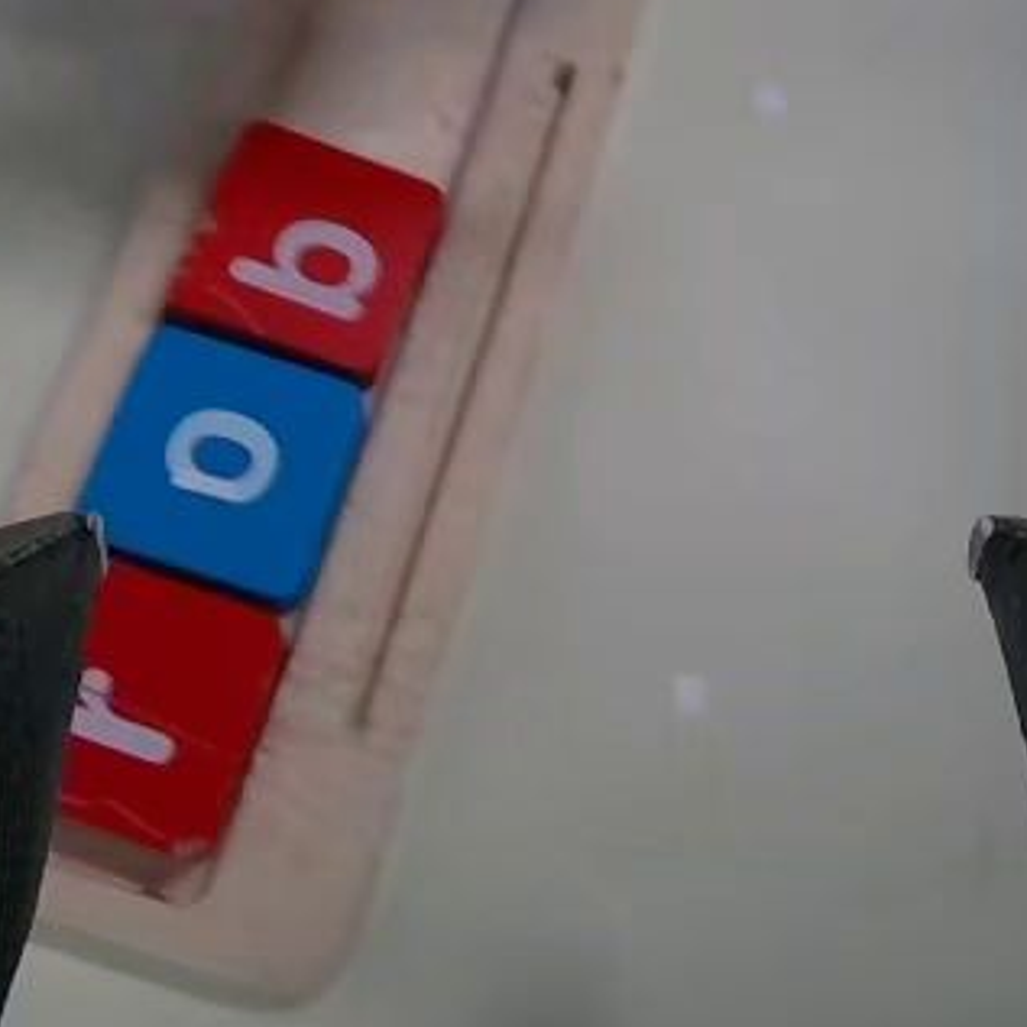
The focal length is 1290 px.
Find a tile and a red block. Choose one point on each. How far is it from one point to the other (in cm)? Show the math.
Tile: pixel (225, 461), depth ≈ 16.4 cm
Red block: pixel (306, 260), depth ≈ 17.4 cm
Difference in the image plane ≈ 2.9 cm
Depth difference = 17.4 - 16.4 = 1.0 cm
Straight-line distance = √(difference in the image plane² + depth difference²) = √(2.9² + 1.0²) = 3.1 cm
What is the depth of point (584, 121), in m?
0.191
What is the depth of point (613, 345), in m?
0.182
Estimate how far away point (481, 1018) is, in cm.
15.1
